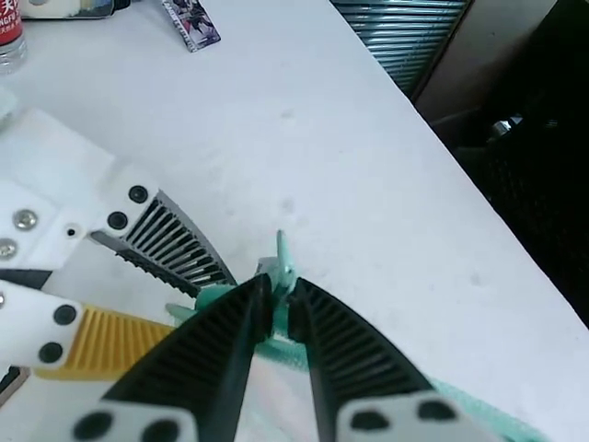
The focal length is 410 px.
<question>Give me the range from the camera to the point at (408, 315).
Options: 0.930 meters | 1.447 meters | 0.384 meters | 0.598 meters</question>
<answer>0.384 meters</answer>
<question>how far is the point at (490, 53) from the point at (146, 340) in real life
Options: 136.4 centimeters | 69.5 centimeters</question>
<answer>136.4 centimeters</answer>
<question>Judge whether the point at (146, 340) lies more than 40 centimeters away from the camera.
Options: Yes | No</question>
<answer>No</answer>
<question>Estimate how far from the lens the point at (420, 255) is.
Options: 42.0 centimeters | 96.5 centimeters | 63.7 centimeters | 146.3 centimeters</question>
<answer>42.0 centimeters</answer>
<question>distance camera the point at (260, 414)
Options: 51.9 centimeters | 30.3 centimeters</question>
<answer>30.3 centimeters</answer>
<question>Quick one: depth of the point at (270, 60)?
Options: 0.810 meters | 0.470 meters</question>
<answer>0.470 meters</answer>
